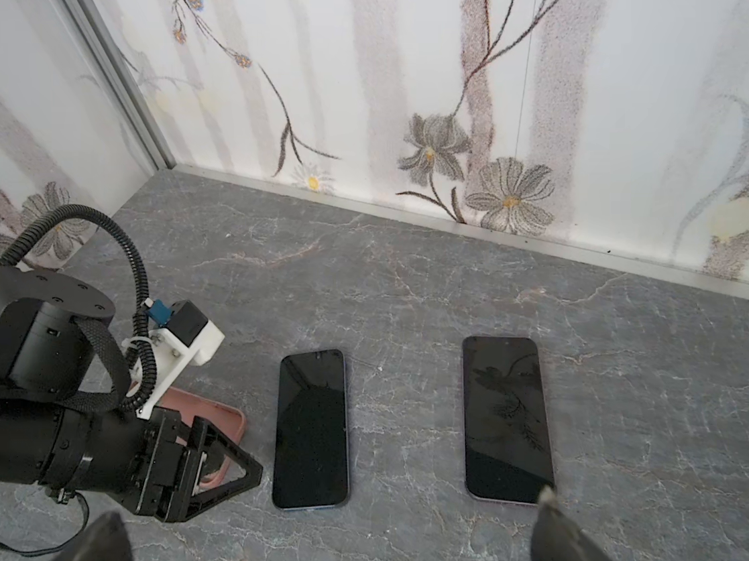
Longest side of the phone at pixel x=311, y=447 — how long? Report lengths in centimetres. The real-world length of the phone at pixel x=311, y=447 comes to approximately 14.3 cm.
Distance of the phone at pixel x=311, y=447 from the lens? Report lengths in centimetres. The phone at pixel x=311, y=447 sits 42.7 cm from the camera.
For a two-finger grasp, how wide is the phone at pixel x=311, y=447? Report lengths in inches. The physical width of the phone at pixel x=311, y=447 comes out to 2.7 in.
